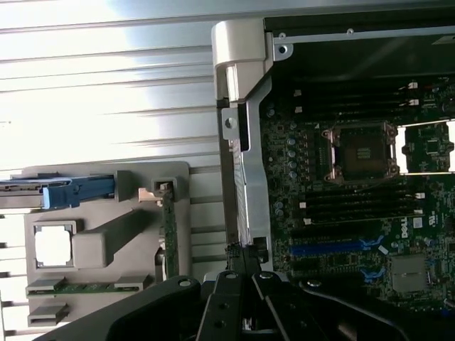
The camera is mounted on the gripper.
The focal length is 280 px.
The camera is 0.370 m above the table.
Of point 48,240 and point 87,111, point 87,111 is lower.
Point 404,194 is 0.018 m above the table.
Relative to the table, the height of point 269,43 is 0.165 m.
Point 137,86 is 0.000 m above the table.
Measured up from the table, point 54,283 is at 0.027 m.
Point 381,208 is 0.018 m above the table.
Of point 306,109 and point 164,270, point 164,270 is higher.
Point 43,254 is 0.025 m above the table.
